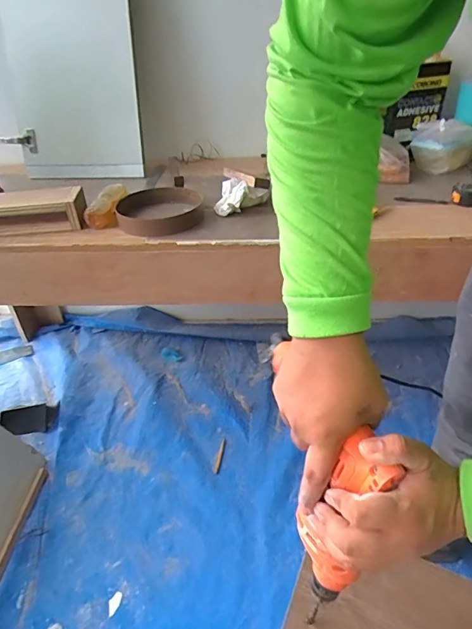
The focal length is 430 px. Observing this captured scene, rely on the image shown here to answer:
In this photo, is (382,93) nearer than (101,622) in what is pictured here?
Yes

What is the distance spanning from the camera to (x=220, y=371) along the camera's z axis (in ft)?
4.86

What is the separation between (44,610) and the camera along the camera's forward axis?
2.949ft

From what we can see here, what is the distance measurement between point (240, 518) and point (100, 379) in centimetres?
69.7

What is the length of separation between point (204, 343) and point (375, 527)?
1.26 metres

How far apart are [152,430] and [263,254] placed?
0.69m

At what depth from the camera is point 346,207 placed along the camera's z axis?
13.97 inches

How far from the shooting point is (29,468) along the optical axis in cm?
115.8

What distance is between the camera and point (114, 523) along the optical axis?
104.8 cm

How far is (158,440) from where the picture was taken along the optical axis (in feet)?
4.09

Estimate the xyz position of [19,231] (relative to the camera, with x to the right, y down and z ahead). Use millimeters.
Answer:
(-460, -176, 924)

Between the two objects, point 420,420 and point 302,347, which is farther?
point 420,420

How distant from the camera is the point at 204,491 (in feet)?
3.61

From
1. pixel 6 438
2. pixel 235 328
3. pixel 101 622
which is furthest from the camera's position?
pixel 235 328

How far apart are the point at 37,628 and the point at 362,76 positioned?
43.14 inches

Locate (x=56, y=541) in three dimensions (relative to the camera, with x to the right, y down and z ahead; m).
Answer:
(-0.418, 0.529, 1.013)

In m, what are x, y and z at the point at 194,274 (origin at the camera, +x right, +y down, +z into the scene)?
(-0.085, -0.081, 0.889)

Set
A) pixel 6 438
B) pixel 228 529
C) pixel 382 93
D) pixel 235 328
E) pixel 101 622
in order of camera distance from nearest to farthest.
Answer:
pixel 382 93 < pixel 101 622 < pixel 228 529 < pixel 6 438 < pixel 235 328

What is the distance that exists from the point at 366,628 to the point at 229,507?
2.043 ft

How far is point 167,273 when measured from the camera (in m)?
0.89

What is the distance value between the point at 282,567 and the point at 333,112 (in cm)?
92.9

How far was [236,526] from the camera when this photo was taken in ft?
3.35
